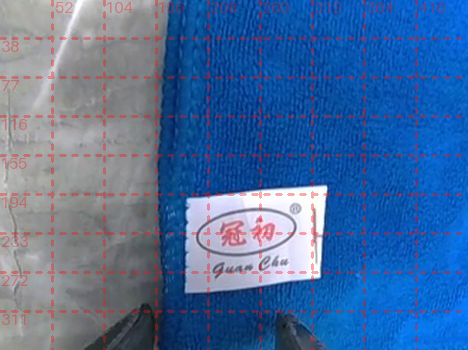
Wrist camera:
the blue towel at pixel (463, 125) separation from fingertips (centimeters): 9.1
